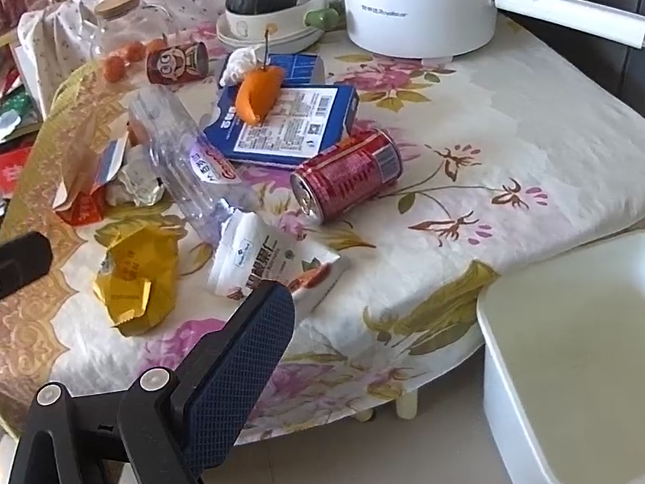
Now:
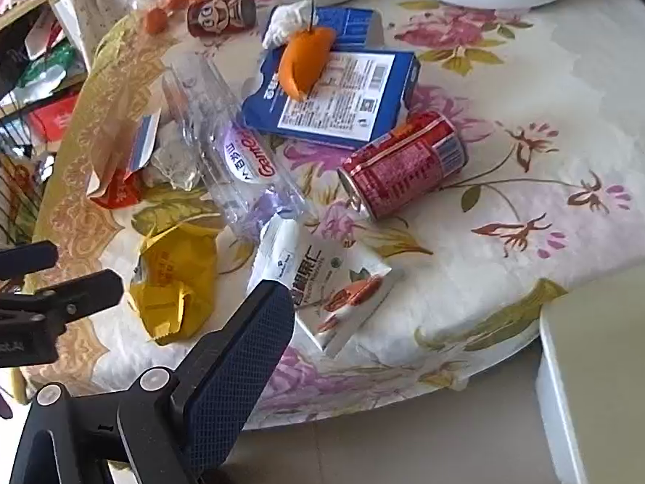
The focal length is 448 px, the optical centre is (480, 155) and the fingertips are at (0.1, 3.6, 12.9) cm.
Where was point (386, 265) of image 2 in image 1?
[335, 254]
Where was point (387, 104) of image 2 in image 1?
[331, 128]
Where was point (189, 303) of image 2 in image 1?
[153, 295]
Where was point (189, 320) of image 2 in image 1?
[152, 310]
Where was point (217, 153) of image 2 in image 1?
[183, 163]
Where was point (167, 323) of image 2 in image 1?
[131, 311]
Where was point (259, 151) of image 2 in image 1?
[221, 161]
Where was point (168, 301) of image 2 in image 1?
[132, 294]
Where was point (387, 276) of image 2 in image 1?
[335, 264]
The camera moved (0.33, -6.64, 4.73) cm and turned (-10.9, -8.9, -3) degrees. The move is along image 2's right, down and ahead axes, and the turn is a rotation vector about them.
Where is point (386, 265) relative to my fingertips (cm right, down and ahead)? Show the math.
Match in image 1: (335, 254)
Lens distortion: small
Without the rotation = (335, 254) rotated by (10.9, 8.9, 3) degrees = (409, 160)
Disparity in y = 160 - 265 = -105 px
Pixels from centre = 160 - 155 = 5 px
Depth = (focal length * move down - pixels from centre * move ahead) / disparity = (448 * (-6.64) - 5 * 4.73) / (-105) = (-2974.72 - 23.65) / (-105) = -2998.37 / (-105) = 28.6 cm
Right of the camera ~ -6.2 cm
Down from the camera ~ 7.2 cm
From the fingertips = (right, down, depth) - fingertips = (-6.2, 7.2, 28.6) - (0.1, 3.6, 12.9) = (-6.3, 3.6, 15.7) cm
Between the fingers? no
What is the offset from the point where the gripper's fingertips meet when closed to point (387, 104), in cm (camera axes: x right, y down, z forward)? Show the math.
Match in image 1: (331, 128)
Lens distortion: small
Without the rotation = (331, 128) rotated by (10.9, 8.9, 3) degrees = (406, 37)
Disparity in y = 37 - 104 = -67 px
Pixels from centre = 37 - 155 = -118 px
Depth = (focal length * move down - pixels from centre * move ahead) / disparity = (448 * (-6.64) - (-118) * 4.73) / (-67) = (-2974.72 - (-558.14)) / (-67) = -2416.58 / (-67) = 36.1 cm
Right of the camera ~ -7.6 cm
Down from the camera ~ -4.2 cm
From the fingertips = (right, down, depth) - fingertips = (-7.6, -4.2, 36.1) - (0.1, 3.6, 12.9) = (-7.7, -7.8, 23.2) cm
Between the fingers? no
